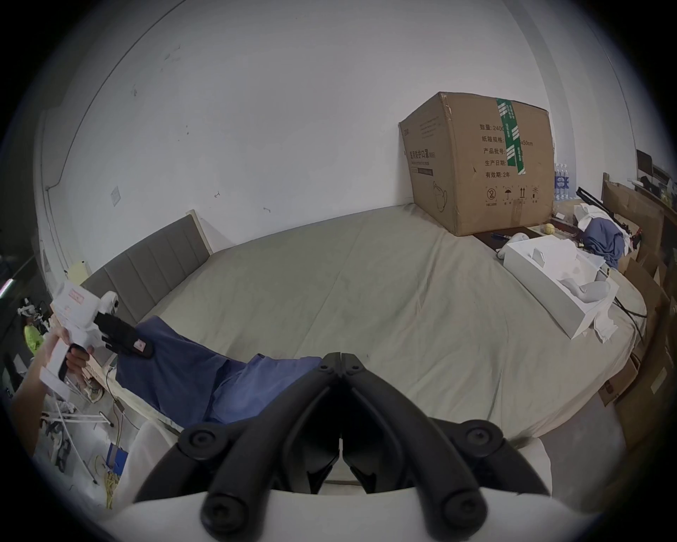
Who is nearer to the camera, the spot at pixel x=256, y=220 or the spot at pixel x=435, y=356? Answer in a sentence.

Between the spot at pixel x=256, y=220 and the spot at pixel x=435, y=356, the one closer to the camera is the spot at pixel x=435, y=356.

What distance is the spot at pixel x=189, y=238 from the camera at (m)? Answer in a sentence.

Seen from the camera, the spot at pixel x=189, y=238 lies at a depth of 1.164 meters.

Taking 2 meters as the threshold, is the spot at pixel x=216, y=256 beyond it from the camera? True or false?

false

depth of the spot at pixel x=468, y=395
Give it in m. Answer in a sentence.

In camera coordinates, the spot at pixel x=468, y=395 has a depth of 0.208 meters.

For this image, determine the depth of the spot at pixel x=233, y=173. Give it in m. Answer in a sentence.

The distance from the camera to the spot at pixel x=233, y=173 is 1.116 meters.

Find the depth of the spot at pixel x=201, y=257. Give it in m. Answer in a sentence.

The depth of the spot at pixel x=201, y=257 is 1.256 meters.

